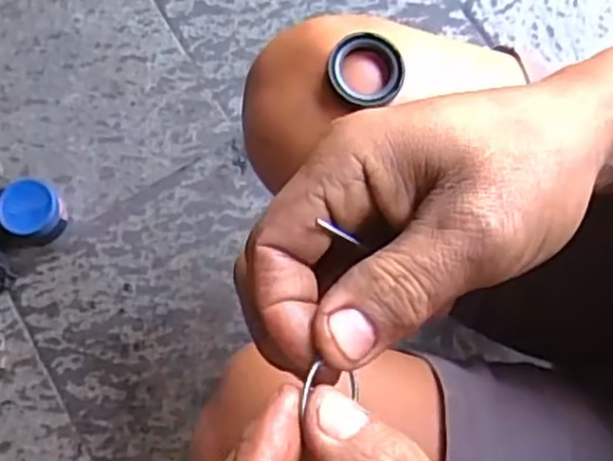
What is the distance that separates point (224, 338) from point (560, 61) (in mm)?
475

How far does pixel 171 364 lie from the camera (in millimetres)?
736

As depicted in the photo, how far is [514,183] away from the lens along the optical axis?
0.709ft

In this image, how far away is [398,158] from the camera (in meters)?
0.22

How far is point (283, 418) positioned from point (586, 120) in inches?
5.46

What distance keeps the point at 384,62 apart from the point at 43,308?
1.788ft

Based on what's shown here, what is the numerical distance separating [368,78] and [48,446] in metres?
0.55

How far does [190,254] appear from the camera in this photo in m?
0.76

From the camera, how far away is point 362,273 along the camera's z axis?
0.695ft

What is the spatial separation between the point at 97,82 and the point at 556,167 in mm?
689

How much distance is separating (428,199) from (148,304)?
576mm

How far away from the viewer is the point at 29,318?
2.469 ft

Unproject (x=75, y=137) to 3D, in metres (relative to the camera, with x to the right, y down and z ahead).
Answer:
(-0.260, -0.105, 0.800)

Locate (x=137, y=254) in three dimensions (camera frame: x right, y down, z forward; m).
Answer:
(-0.181, 0.025, 0.766)

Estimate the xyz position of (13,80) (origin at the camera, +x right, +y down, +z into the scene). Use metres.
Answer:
(-0.340, -0.175, 0.826)

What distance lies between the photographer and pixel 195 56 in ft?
2.69

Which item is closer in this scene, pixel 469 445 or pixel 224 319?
pixel 469 445

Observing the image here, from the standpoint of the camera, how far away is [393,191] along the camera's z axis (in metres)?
0.22

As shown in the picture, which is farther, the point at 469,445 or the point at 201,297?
the point at 201,297

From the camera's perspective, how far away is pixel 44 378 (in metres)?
0.74
